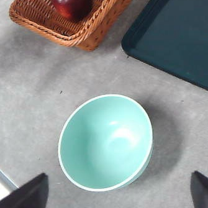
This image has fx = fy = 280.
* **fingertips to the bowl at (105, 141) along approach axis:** 24.0 centimeters
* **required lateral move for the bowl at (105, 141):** Left
